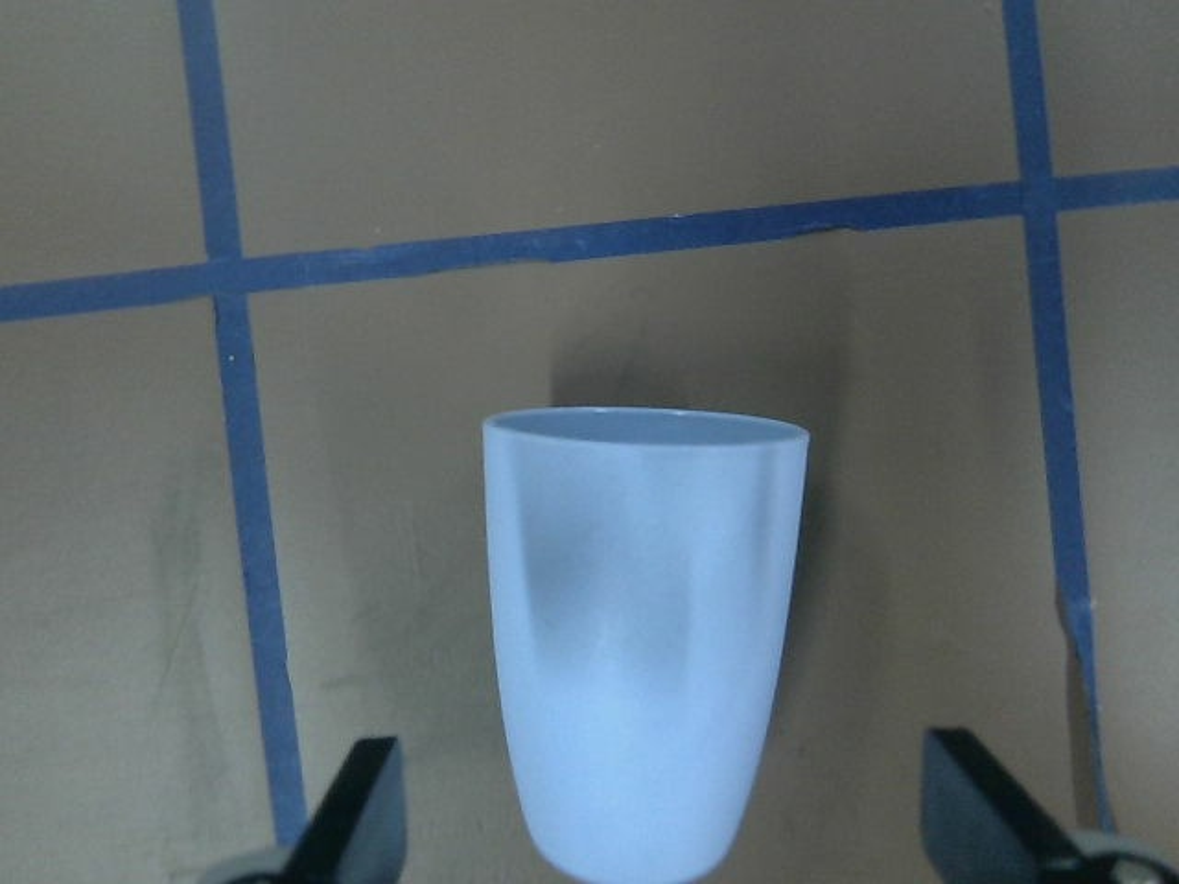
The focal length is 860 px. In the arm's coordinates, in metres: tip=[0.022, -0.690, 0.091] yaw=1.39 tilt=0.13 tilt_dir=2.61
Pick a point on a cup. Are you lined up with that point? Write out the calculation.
Cup: at (645, 625)
Spot straight below the gripper: (643, 711)
Offset right in the image ≈ 0.001 m
Offset up in the image ≈ 0.019 m
Image right, in the arm's axes = (cos(yaw), sin(yaw)) = (cos(1.39), sin(1.39)) = (0.180, 0.984)
Image up, in the arm's axes = (-sin(yaw), cos(yaw)) = (-0.984, 0.180)
Move = offset right × image right + offset up × image up = 0.001 × (0.180, 0.984) + 0.019 × (-0.984, 0.180) = (-0.019, 0.004) m
New position = tip + move = (0.022, -0.690) + (-0.019, 0.004) = (0.003, -0.686) m
Length of the move = √((-0.019)² + 0.004²) = 0.019 m
Lined up (within 0.02 m)? 0.019 < 0.02, so yes
